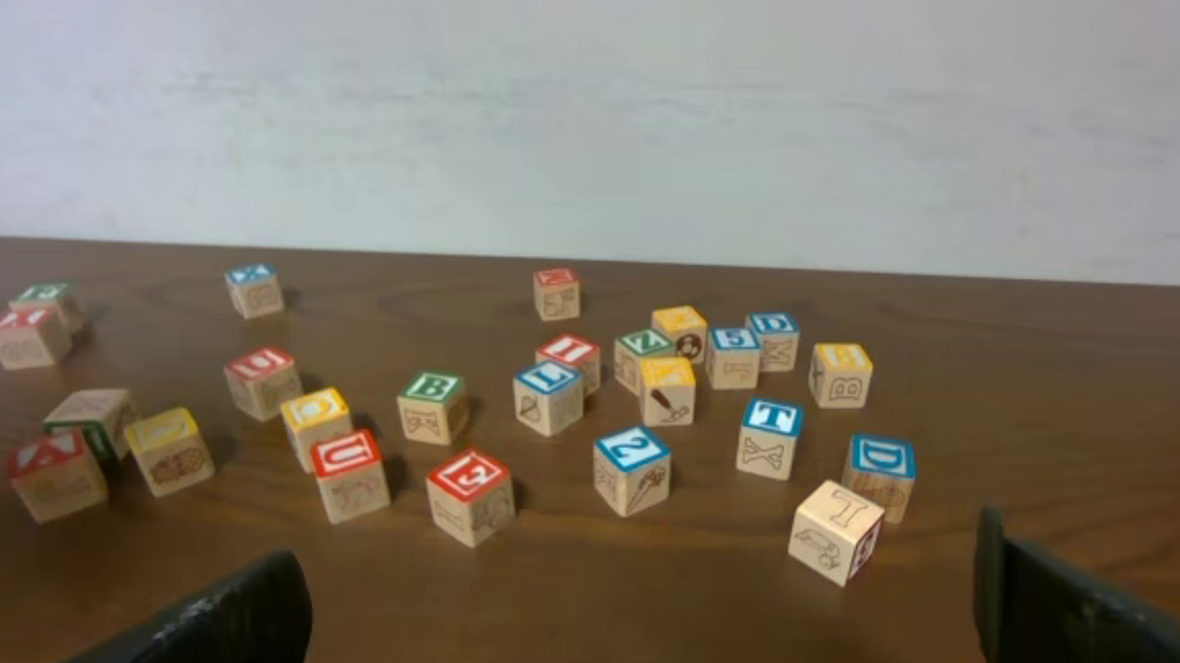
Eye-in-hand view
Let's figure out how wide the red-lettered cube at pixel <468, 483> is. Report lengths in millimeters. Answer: 43
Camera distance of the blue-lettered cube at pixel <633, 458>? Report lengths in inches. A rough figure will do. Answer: 13
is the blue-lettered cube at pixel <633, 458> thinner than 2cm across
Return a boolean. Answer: false
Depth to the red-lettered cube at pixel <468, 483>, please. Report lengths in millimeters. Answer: 314
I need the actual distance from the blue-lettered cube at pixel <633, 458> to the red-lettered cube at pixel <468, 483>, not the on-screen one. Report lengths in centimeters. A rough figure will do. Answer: 8
